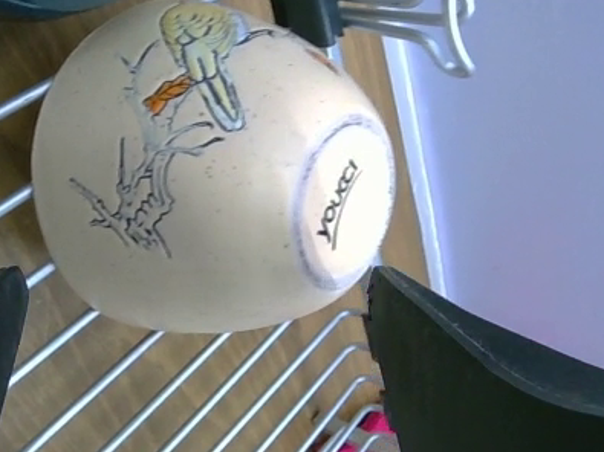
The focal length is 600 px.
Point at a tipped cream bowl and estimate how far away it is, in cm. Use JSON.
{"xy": [184, 184], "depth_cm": 14.5}
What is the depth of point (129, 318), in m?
0.17
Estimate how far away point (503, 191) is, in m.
0.42
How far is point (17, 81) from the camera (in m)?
0.21
